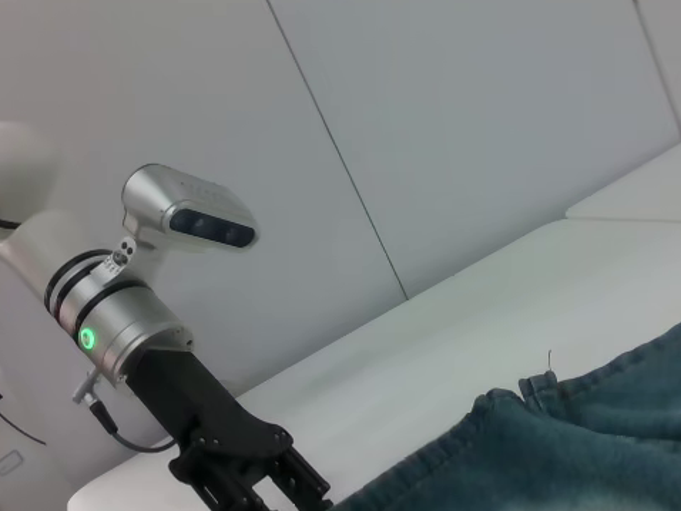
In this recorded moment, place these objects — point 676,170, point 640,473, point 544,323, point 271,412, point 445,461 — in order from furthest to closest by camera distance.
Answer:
point 676,170 → point 271,412 → point 544,323 → point 445,461 → point 640,473

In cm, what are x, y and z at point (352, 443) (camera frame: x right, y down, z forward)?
(0.9, 14.2, 65.3)

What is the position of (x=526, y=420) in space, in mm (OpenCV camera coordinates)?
(106, 95, 491)

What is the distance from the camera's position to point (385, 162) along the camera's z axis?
938mm

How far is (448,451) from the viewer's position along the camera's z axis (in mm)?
516

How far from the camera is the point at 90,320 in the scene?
57.9 centimetres

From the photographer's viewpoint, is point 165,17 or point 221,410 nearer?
point 221,410

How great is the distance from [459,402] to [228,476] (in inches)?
7.96

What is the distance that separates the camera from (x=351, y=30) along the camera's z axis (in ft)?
2.990

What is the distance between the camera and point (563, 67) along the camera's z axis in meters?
0.969

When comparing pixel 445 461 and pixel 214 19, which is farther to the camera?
pixel 214 19

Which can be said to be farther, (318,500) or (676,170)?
(676,170)

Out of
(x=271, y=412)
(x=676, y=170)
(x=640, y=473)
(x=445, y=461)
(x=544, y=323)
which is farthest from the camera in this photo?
(x=676, y=170)

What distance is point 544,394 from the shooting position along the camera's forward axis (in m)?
0.534

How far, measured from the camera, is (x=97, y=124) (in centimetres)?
85.6

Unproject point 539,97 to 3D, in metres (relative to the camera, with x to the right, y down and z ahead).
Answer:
(0.224, -0.178, 0.967)

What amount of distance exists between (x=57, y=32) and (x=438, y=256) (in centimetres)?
45.3

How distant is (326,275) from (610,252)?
0.305 m

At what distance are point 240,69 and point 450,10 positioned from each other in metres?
0.238

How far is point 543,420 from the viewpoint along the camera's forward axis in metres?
0.487

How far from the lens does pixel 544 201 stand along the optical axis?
986mm

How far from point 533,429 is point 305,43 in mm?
546

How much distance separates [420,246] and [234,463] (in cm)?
49.2
